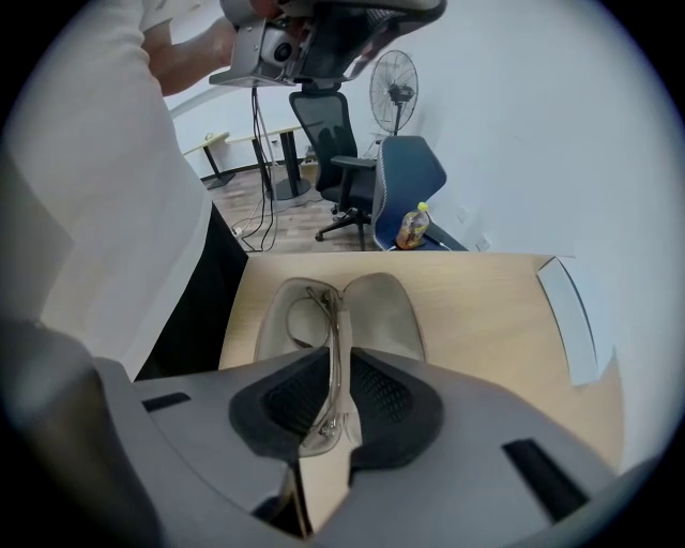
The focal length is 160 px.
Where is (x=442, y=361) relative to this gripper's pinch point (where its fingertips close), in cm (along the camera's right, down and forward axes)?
(14.0, 7.2, 7.0)

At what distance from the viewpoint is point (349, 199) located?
2.895 feet

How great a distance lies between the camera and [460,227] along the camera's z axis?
39.14 inches

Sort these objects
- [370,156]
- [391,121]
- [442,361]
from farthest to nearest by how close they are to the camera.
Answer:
[370,156] > [391,121] > [442,361]

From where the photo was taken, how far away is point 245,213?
1535mm

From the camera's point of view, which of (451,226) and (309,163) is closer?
(451,226)

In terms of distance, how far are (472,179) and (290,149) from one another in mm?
1601

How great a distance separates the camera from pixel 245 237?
53.13 inches

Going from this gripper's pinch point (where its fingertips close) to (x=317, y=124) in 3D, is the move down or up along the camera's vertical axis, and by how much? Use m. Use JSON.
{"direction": "up", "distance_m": 0.857}

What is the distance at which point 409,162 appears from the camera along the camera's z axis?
55.7cm

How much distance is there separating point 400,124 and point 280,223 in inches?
59.13

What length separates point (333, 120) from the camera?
80.0 centimetres

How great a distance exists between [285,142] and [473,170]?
1586 mm

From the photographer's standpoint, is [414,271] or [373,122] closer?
[414,271]

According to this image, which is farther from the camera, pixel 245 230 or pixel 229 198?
pixel 229 198

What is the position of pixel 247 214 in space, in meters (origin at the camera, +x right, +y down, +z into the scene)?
(-1.003, -0.555, 1.519)

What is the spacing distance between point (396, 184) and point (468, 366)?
0.58m

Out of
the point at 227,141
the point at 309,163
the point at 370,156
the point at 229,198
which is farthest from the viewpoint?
the point at 370,156

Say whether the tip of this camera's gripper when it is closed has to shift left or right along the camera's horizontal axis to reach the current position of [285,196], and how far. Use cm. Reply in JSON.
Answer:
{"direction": "left", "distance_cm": 63.3}

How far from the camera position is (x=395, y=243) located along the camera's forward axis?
0.69 metres

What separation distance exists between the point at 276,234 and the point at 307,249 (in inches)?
14.00

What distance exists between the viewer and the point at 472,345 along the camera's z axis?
18.3 cm

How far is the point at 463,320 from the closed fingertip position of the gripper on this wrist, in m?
0.21

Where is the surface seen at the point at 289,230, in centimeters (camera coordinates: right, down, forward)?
(-47.7, -32.6, 138.8)

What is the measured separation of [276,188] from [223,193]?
86.8 centimetres

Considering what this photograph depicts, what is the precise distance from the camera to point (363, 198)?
34.02 inches

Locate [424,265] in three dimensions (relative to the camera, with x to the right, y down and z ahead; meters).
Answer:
(0.138, -0.002, 0.255)
